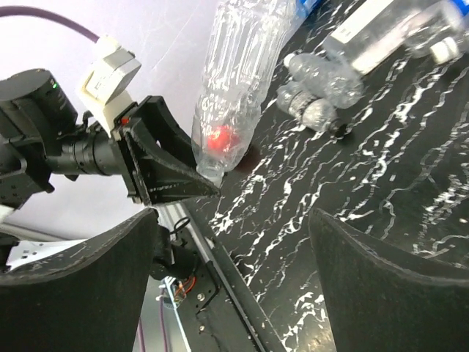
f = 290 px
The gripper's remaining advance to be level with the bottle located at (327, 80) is 0.376 m.
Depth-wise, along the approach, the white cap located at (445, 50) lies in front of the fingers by 0.317 m.
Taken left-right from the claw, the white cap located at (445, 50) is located 0.299 m right.
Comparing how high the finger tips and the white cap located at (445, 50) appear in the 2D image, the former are lower.
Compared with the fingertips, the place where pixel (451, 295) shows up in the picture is lower.
